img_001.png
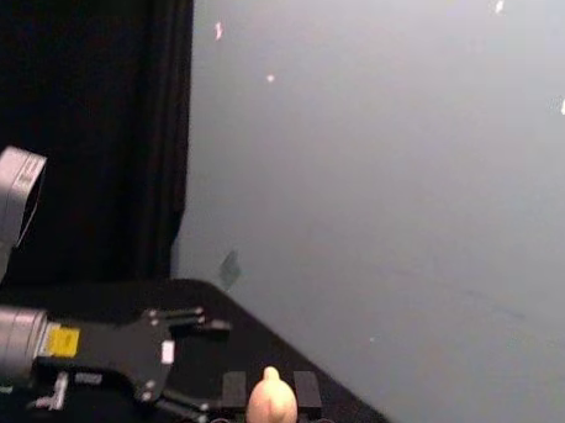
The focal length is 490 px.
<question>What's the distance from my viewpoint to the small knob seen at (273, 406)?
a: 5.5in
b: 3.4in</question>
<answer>a: 5.5in</answer>
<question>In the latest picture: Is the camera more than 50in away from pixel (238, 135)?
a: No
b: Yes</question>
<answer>a: No</answer>
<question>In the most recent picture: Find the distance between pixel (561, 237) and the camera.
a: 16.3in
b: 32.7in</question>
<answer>a: 16.3in</answer>
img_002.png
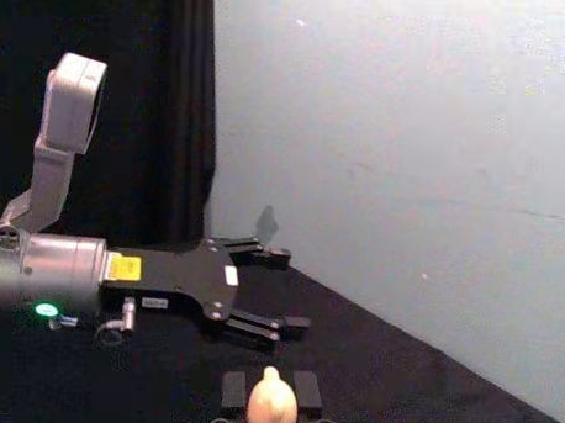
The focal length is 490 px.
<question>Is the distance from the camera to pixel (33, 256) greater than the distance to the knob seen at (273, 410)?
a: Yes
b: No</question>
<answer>a: Yes</answer>
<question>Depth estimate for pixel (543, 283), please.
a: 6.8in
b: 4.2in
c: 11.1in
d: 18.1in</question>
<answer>d: 18.1in</answer>
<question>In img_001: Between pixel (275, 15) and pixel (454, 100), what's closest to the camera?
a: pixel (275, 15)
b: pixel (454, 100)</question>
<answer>b: pixel (454, 100)</answer>
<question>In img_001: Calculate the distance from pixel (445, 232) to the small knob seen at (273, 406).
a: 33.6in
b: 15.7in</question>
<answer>b: 15.7in</answer>
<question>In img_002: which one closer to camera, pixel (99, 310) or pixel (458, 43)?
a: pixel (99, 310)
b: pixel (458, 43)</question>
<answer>a: pixel (99, 310)</answer>
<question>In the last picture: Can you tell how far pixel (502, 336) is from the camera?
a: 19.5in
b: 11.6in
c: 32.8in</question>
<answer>a: 19.5in</answer>
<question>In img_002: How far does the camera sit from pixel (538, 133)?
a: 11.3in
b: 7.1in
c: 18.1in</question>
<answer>c: 18.1in</answer>
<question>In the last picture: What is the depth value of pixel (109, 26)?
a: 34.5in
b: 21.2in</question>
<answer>a: 34.5in</answer>
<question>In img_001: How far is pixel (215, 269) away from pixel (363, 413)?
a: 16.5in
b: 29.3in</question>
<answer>a: 16.5in</answer>
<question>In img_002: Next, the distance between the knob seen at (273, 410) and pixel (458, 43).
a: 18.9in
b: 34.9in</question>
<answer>a: 18.9in</answer>
